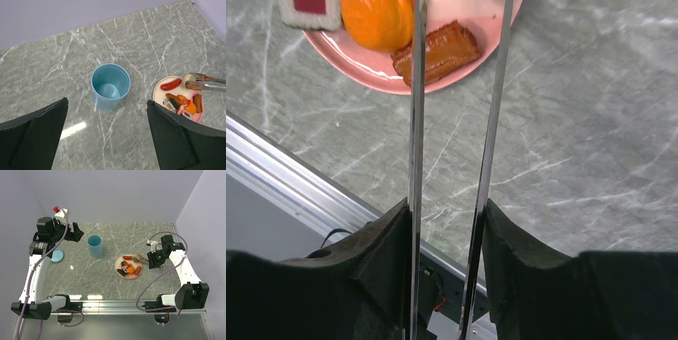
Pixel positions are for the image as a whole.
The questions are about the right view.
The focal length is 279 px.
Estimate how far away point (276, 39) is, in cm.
27.2
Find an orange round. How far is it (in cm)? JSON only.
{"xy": [378, 21], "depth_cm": 20.2}
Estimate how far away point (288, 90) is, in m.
0.29
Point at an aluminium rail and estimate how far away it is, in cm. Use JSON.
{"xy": [296, 184], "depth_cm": 35.5}
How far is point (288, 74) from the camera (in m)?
0.29
